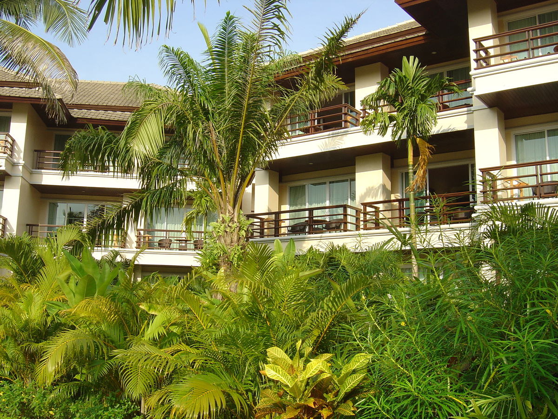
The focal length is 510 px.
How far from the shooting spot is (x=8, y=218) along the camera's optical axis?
2148cm

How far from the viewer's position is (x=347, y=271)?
8.62m

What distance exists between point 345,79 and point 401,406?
668 inches

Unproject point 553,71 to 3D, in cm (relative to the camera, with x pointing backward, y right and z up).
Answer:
(-1318, 706, 353)

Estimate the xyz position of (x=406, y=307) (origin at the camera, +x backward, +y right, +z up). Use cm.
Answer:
(-444, 111, -85)

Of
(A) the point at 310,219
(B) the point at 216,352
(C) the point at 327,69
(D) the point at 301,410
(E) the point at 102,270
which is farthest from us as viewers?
(A) the point at 310,219

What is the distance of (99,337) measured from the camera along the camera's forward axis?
763cm

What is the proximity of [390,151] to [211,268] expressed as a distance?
340 inches

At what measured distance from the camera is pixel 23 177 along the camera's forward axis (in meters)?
22.0

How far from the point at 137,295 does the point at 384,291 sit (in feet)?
15.9

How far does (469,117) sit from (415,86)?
3380mm

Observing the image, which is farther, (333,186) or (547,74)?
(333,186)

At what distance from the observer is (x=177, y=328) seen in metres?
7.02

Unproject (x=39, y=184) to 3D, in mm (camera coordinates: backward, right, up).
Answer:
(-22734, -10625, 1103)

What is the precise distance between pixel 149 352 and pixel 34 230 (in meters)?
19.7

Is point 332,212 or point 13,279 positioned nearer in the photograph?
point 13,279

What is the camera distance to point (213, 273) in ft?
36.5

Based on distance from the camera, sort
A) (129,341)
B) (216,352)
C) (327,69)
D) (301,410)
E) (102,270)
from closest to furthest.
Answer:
(301,410)
(216,352)
(129,341)
(102,270)
(327,69)

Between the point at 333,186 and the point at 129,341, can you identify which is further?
the point at 333,186

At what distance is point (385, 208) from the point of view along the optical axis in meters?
17.5

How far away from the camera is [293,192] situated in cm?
2044

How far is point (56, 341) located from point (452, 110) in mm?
12856

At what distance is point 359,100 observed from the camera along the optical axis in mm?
18391
